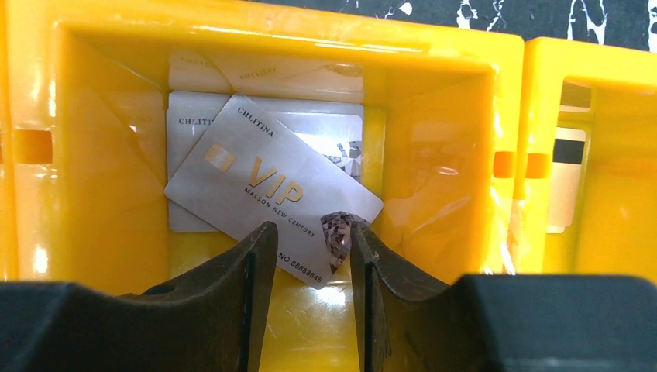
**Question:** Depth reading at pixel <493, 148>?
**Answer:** 10.2 cm

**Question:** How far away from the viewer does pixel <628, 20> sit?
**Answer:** 18.4 cm

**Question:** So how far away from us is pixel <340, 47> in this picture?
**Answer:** 9.2 cm

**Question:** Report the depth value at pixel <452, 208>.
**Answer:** 11.7 cm

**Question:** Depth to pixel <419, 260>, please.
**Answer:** 13.7 cm

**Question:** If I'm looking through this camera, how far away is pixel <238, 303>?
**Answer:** 8.5 cm

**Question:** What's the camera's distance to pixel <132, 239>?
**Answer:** 11.5 cm

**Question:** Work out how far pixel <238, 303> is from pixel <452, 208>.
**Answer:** 7.7 cm

